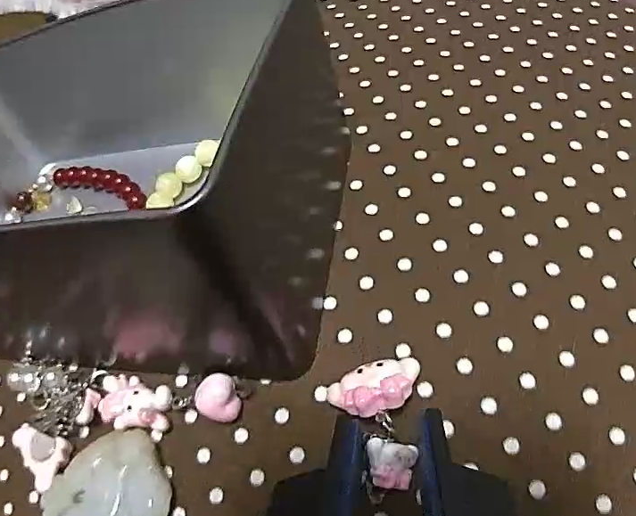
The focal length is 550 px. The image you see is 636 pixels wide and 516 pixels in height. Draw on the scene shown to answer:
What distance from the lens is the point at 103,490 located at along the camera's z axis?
12.9 cm

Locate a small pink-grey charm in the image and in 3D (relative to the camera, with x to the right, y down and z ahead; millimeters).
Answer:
[391, 463], at (17, 48, 123)

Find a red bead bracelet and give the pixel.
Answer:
(101, 183)

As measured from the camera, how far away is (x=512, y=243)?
152 mm

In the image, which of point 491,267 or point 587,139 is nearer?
point 491,267

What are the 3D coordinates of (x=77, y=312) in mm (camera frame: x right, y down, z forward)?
(-60, 12, 127)

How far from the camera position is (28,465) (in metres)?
0.14

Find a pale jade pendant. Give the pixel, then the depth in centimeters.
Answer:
(110, 503), 12.6 centimeters

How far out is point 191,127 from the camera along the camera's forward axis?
0.668 ft

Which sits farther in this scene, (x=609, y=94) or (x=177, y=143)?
(x=177, y=143)

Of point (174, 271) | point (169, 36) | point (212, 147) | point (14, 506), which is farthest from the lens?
point (212, 147)

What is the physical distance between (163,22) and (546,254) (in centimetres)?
13.9

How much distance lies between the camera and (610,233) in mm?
148

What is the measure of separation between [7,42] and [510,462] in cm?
21.9

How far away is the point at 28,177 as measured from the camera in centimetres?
22.1

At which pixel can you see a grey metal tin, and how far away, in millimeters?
(252, 281), 110 millimeters

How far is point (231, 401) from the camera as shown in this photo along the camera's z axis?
5.38 inches

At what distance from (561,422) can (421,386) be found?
3.6 centimetres

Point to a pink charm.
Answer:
(373,388)

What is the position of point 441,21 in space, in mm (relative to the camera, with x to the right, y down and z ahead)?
(53, -107, 228)

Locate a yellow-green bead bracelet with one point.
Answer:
(185, 174)

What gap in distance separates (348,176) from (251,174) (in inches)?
3.09

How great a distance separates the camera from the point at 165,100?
0.19 metres
